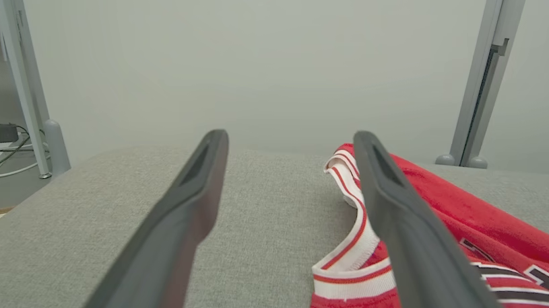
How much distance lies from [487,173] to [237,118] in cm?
51.2

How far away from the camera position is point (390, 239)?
77mm

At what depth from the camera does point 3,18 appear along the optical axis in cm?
75.2

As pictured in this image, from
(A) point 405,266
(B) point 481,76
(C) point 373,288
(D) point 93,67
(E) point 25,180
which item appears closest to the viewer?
(A) point 405,266

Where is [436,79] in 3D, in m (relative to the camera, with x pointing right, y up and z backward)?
(0.330, 0.149, -0.635)

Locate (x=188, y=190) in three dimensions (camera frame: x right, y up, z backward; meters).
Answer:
(-0.020, -0.008, -0.080)

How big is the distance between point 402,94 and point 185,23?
47.5cm

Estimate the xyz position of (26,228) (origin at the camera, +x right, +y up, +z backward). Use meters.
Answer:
(-0.240, -0.072, -0.340)

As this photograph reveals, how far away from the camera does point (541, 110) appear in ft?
2.040

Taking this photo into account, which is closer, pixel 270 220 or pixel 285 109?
pixel 270 220

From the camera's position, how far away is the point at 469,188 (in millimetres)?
372

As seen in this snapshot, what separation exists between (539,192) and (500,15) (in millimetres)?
385

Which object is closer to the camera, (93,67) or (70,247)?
(70,247)

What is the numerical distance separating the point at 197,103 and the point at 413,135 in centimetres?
48.8

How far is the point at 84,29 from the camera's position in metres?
0.720

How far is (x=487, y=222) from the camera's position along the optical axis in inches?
10.33

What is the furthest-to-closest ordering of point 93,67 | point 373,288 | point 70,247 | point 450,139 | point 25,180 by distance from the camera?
point 25,180 → point 93,67 → point 450,139 → point 70,247 → point 373,288

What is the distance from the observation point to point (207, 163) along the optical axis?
0.087 metres

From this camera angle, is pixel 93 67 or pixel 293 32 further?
pixel 93 67

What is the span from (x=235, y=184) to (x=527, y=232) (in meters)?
0.279

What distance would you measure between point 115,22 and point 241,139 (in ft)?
1.212

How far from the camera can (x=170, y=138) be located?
0.818 meters

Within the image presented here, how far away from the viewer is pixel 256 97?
72.6 centimetres
